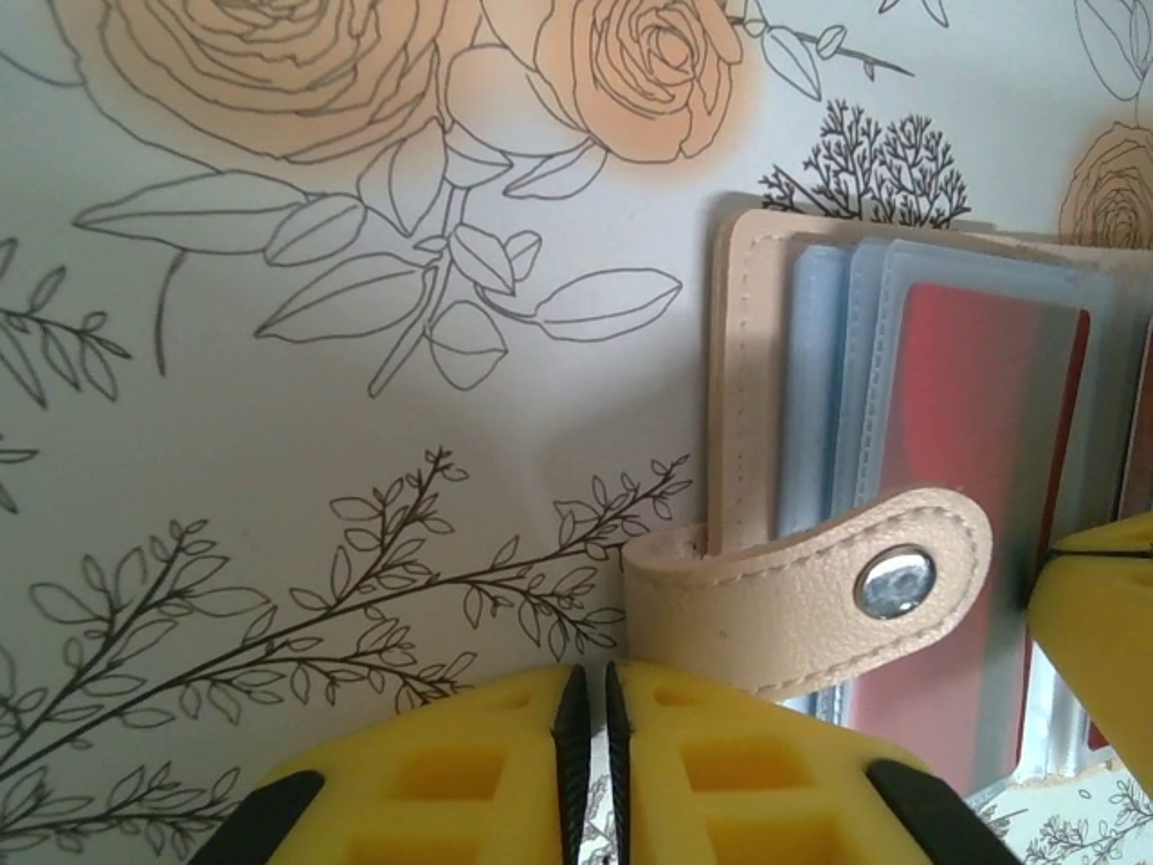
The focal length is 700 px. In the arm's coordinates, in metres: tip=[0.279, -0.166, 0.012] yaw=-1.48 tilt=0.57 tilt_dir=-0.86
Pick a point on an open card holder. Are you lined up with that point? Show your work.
Open card holder: pixel (743, 399)
Going straight down, the gripper lands at: (594, 688)
Gap right in the picture ≈ 0.021 m
Gap up in the picture ≈ 0.037 m
Picture right, in the arm's axes = (cos(yaw), sin(yaw)) = (cos(-1.48), sin(-1.48)) = (0.091, -0.996)
Picture up, in the arm's axes = (-sin(yaw), cos(yaw)) = (0.996, 0.091)
Move = gap right * picture right + gap up * picture up = 0.021 * (0.091, -0.996) + 0.037 * (0.996, 0.091) = (0.039, -0.018) m
Target = tip + move = (0.279, -0.166) + (0.039, -0.018) = (0.318, -0.184) m
Length of the move = sqrt(0.039^2 + (-0.018)^2) = 0.043 m
Lined up (within 0.02 m)? 0.043 >= 0.02, so no
